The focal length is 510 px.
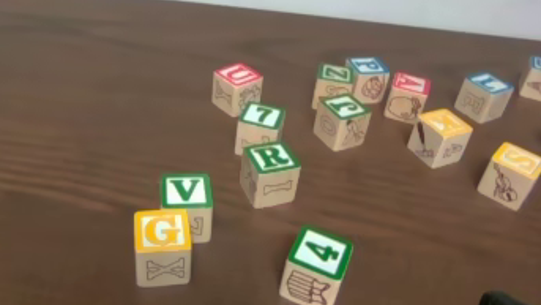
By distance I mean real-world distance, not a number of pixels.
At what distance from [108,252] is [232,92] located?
0.552ft

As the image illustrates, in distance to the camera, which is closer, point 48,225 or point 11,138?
point 48,225

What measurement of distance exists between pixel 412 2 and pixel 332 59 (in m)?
0.145

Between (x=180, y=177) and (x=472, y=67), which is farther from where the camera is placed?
(x=472, y=67)

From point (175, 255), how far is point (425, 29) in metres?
0.451

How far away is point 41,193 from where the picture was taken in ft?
1.062

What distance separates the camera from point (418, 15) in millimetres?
603

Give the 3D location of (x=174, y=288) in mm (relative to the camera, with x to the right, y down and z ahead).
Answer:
(-54, 75, 282)

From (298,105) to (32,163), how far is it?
22.1 centimetres

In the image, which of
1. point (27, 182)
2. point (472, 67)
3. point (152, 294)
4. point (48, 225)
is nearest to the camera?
point (152, 294)

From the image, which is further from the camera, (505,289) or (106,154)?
(106,154)

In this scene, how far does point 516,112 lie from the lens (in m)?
0.479

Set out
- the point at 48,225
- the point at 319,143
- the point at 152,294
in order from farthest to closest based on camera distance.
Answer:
the point at 319,143
the point at 48,225
the point at 152,294

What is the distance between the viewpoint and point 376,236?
1.103 ft

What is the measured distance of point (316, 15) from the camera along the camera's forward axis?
60.4cm

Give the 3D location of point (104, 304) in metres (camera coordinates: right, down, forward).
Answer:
(-0.089, 0.081, 0.268)

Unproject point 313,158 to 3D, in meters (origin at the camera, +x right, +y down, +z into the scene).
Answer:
(0.030, 0.004, 0.390)

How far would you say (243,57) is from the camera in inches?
19.76

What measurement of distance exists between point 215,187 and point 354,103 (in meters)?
0.129

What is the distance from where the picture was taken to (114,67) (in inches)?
18.11

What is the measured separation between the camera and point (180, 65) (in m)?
0.477

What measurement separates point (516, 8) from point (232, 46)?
0.326 meters

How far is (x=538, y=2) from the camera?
0.593 m
